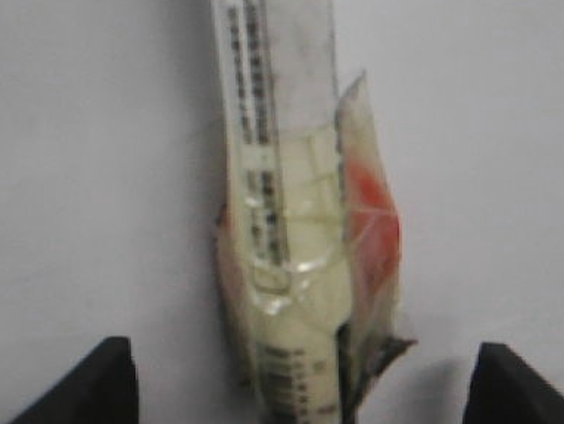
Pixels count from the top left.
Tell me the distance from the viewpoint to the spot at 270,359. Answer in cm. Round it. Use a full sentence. Along the camera's viewing axis, the spot at 270,359 is 10 centimeters out.
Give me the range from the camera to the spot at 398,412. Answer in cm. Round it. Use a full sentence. The range from the camera to the spot at 398,412 is 13 centimeters.
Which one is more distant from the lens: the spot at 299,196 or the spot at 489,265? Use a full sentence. In terms of distance to the camera, between the spot at 299,196 and the spot at 489,265 the larger belongs to the spot at 489,265.
